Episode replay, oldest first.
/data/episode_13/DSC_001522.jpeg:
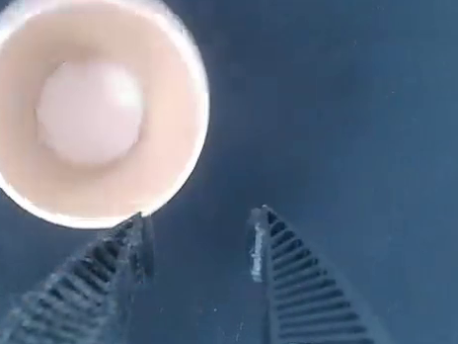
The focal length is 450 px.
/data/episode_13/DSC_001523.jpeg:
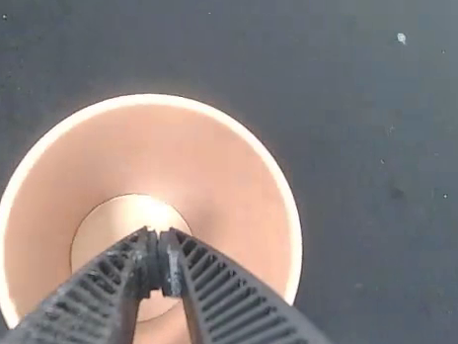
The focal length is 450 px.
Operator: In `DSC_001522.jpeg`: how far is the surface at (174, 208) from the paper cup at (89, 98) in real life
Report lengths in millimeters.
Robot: About 82 millimeters, straight-line.
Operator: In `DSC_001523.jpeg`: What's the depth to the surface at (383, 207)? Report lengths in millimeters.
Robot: I'd estimate 272 millimeters.
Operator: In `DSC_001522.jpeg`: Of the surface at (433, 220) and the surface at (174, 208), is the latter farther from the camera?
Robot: No
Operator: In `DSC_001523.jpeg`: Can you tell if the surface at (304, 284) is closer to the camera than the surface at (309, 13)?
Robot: Yes
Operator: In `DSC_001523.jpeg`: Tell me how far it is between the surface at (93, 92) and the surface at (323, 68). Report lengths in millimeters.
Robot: Somewhere around 147 millimeters.
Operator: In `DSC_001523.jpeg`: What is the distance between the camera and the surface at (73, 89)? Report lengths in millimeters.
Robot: 227 millimeters from the camera.
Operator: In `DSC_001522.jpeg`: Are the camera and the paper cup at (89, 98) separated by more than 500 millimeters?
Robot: No
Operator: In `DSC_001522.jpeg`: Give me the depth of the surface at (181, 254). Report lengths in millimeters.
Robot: I'd estimate 275 millimeters.
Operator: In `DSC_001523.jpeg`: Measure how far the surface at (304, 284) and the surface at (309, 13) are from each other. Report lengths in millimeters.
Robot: That's roughly 176 millimeters.
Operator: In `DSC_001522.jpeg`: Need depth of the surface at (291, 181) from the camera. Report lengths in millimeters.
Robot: Roughly 294 millimeters from the viewpoint.
